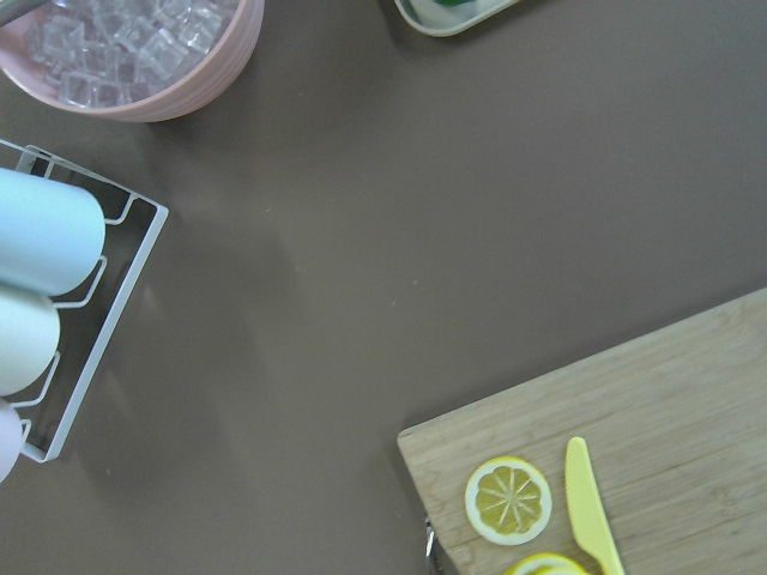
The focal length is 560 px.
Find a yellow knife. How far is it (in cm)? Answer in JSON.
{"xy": [592, 533], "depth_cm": 36.6}
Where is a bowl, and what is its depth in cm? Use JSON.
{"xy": [222, 65], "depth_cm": 36.5}
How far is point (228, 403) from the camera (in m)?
0.428
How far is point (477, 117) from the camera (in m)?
0.414
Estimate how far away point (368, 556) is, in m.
0.406
